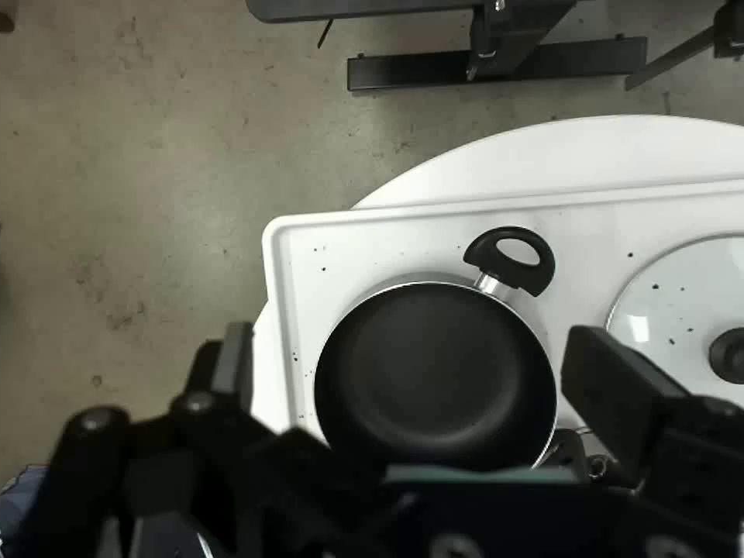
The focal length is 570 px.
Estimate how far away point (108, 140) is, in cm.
165.2
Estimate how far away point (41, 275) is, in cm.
179.9
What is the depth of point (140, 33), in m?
1.56
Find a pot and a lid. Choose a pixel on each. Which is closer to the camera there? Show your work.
Pot: at (434, 374), depth: about 70.5 cm
Lid: at (703, 316), depth: about 62.5 cm
Depths: 62.5 < 70.5
Closer to the camera: lid
